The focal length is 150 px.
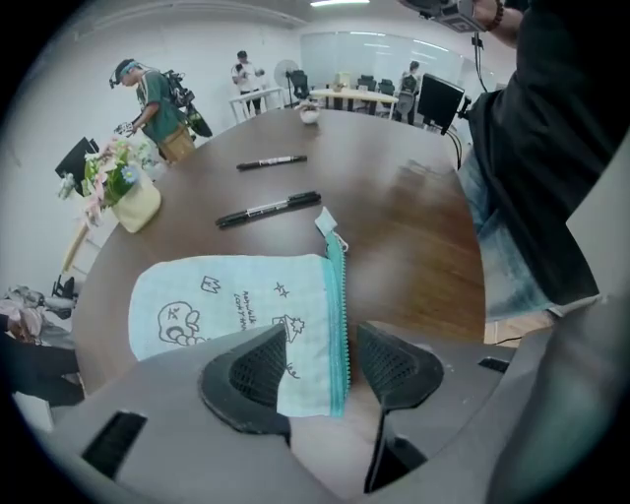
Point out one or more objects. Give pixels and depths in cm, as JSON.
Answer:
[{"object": "pencil pouch", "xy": [226, 295], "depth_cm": 14.0}]

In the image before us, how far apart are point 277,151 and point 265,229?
228 mm

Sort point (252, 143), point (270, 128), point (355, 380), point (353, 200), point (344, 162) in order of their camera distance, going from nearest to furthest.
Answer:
point (355, 380)
point (353, 200)
point (344, 162)
point (252, 143)
point (270, 128)

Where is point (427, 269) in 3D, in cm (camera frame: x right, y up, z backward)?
(12.7, -2.2, -15.2)

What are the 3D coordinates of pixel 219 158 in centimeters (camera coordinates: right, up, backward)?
(-25.3, 23.2, -30.1)

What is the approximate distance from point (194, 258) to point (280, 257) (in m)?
0.118

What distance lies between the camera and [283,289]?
143 millimetres

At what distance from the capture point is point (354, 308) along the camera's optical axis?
13.5cm

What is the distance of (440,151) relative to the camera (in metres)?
0.326

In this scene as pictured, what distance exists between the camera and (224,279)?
14.9cm

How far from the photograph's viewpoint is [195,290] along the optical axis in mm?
140

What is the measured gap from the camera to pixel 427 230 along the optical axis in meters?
0.179

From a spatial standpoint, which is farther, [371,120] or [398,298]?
[371,120]

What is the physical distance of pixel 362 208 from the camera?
19.9 cm

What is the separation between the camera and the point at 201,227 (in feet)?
0.618

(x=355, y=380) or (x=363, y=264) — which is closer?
(x=355, y=380)

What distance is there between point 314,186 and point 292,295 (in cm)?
16.9

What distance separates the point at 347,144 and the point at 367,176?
5.58 inches
